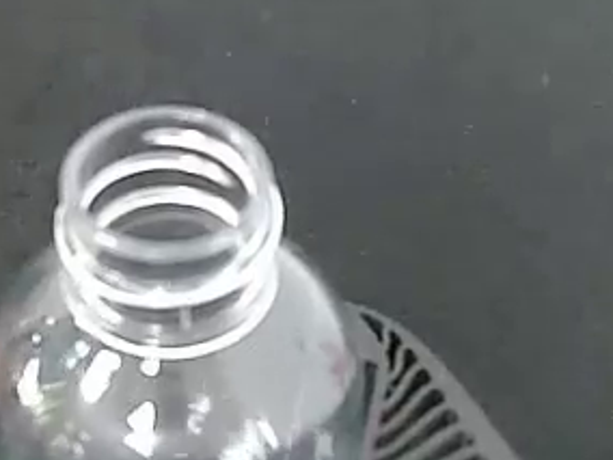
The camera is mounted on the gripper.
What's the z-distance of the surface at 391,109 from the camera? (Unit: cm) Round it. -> 26 centimetres
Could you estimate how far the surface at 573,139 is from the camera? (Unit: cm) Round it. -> 26 centimetres
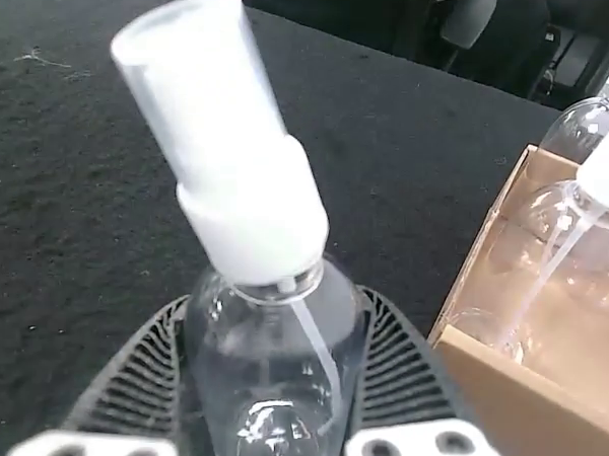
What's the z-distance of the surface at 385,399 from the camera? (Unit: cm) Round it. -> 9 centimetres
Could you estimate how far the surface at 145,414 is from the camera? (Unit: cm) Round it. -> 8 centimetres
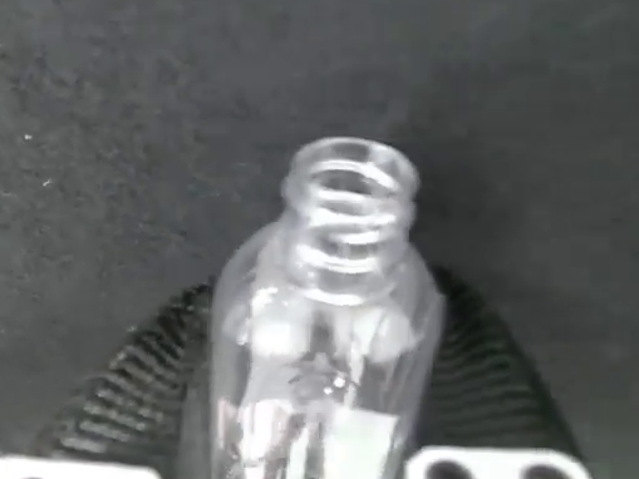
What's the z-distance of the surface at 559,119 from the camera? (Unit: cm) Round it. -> 12 centimetres
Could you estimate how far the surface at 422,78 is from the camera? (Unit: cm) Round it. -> 12 centimetres
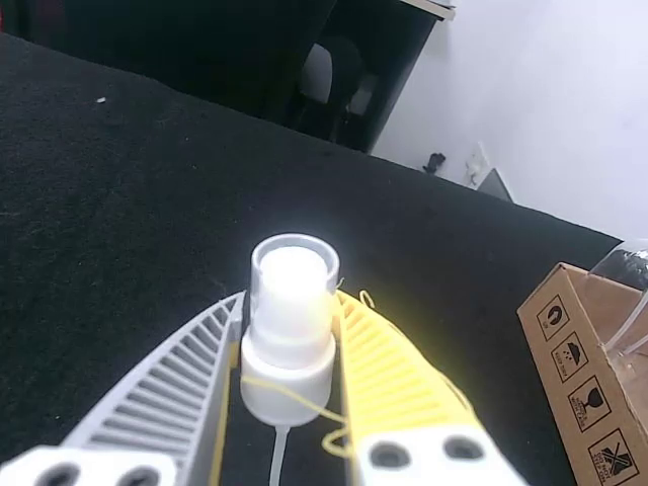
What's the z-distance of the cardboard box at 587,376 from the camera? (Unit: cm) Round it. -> 26 centimetres
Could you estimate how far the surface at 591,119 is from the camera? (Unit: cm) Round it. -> 103 centimetres
